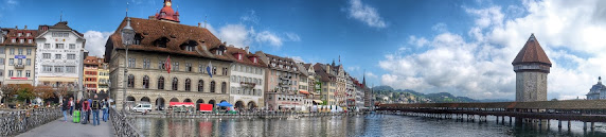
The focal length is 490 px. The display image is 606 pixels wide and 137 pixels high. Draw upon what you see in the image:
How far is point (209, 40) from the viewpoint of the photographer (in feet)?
254

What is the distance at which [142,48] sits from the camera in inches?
2553

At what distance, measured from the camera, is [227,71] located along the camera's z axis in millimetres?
76764

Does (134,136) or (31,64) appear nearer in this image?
(134,136)

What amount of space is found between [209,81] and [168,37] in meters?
8.78

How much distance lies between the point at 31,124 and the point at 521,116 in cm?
7026

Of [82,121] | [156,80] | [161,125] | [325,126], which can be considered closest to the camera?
[82,121]

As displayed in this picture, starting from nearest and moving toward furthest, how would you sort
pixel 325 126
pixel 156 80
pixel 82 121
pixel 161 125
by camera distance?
pixel 82 121 < pixel 161 125 < pixel 325 126 < pixel 156 80

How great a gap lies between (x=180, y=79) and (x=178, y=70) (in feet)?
4.12

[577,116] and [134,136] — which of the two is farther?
[577,116]

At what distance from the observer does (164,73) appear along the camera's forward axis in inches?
2685

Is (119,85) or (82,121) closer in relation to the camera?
(82,121)

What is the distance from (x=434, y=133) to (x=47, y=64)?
193 ft

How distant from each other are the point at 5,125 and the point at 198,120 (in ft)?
125

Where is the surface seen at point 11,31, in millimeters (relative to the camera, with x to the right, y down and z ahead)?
(-47232, -5998, 78072)

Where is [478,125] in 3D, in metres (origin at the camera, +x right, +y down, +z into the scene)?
(26.23, 8.56, 73.38)

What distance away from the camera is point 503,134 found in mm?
52486

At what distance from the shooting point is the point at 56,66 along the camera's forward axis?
75166mm

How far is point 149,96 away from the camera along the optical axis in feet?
218

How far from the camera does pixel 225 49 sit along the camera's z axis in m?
77.8

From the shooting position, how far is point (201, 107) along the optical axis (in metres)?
64.0

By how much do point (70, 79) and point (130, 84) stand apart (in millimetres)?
16117

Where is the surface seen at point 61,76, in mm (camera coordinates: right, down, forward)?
(-37212, 1309, 74626)
